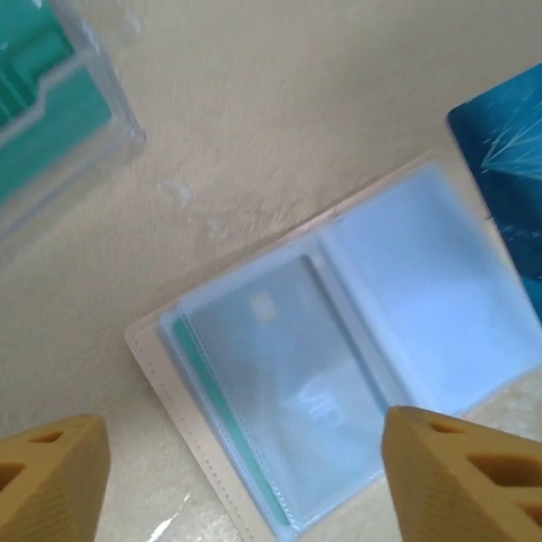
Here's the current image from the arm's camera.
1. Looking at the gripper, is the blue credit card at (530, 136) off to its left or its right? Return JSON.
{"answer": "right"}
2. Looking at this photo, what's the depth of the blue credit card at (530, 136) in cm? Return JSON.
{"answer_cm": 11.3}
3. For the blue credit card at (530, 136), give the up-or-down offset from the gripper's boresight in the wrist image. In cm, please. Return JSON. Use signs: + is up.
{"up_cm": 5.3}
